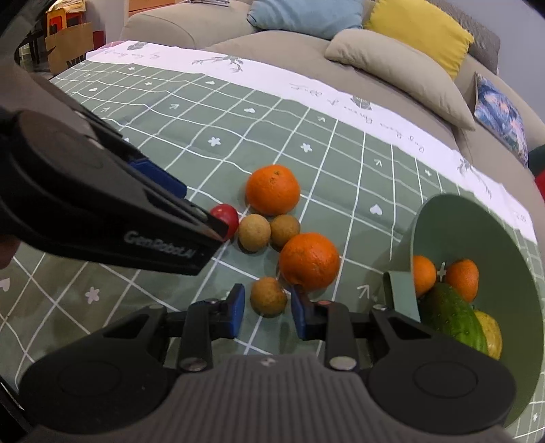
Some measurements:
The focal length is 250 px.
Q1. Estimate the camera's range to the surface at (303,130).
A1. Approx. 32.0 cm

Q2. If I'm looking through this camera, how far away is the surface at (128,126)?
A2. Approx. 26.2 cm

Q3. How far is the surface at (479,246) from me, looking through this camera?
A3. Approx. 19.2 cm

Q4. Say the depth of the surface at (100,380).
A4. Approx. 4.2 cm

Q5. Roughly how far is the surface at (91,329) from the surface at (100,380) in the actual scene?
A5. Approx. 13.3 cm

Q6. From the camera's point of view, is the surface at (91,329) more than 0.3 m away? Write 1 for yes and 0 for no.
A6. 0

